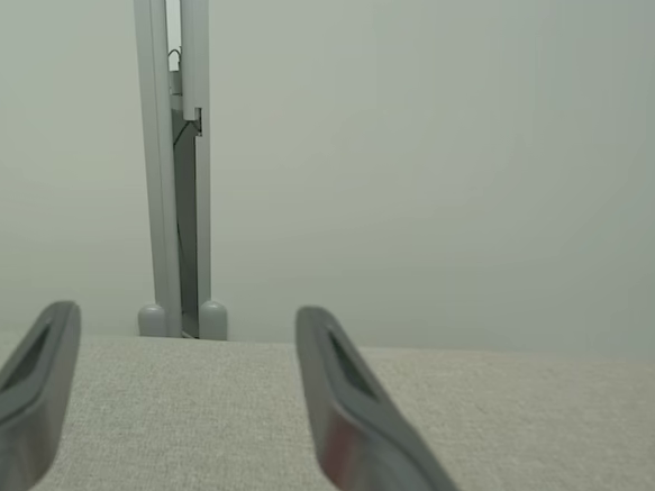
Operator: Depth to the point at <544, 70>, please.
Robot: approximately 70.0 cm
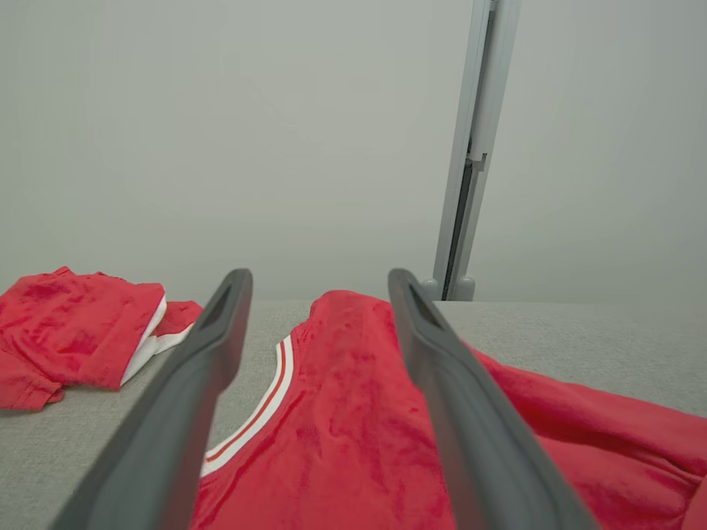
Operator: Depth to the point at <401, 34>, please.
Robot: approximately 60.3 cm
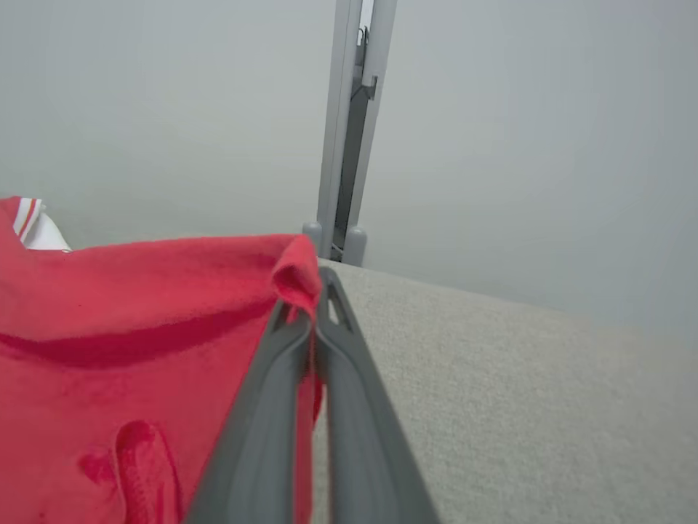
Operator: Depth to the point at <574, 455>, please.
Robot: approximately 20.0 cm
